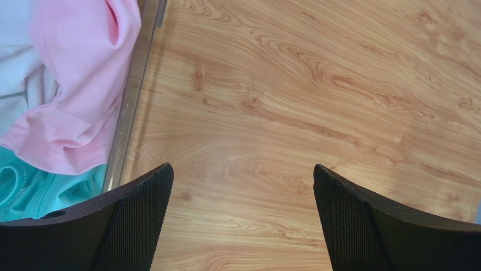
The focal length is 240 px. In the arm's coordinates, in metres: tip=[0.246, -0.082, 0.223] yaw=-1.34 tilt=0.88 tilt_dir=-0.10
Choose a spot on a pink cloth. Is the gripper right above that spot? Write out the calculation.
Pink cloth: at (47, 139)
Spot straight below the gripper: (189, 142)
Error right in the image ≈ -0.131 m
Error up in the image ≈ 0.013 m
Image right, in the arm's axes = (cos(yaw), sin(yaw)) = (cos(-1.34), sin(-1.34)) = (0.229, -0.973)
Image up, in the arm's axes = (-sin(yaw), cos(yaw)) = (0.973, 0.229)
Move = error right × image right + error up × image up = -0.131 × (0.229, -0.973) + 0.013 × (0.973, 0.229) = (-0.017, 0.130) m
Goal = tip + move = (0.246, -0.082) + (-0.017, 0.130) = (0.229, 0.048) m
Length of the move = √((-0.017)² + 0.130²) = 0.131 m
Lined up (within 0.02 m)? 0.131 ≥ 0.02, so no
